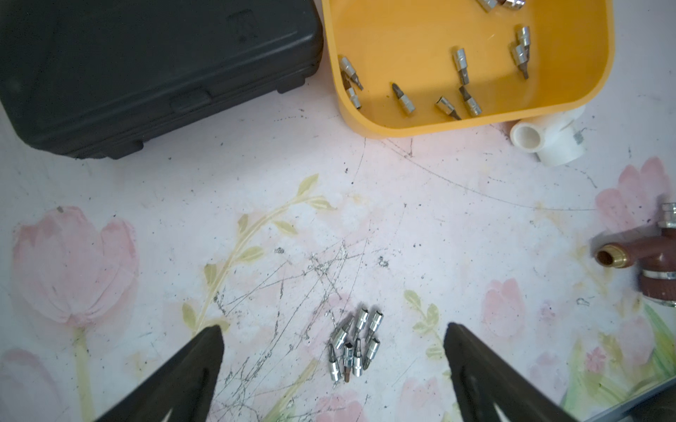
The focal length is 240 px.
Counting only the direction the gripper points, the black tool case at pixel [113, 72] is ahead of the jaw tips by 124 mm.
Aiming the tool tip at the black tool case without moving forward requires 153 mm left and 91 mm up.
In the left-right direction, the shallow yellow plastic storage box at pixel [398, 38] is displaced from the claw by 67 mm right.
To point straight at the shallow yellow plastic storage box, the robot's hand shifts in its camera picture up.
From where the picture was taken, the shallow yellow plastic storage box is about 244 mm away.
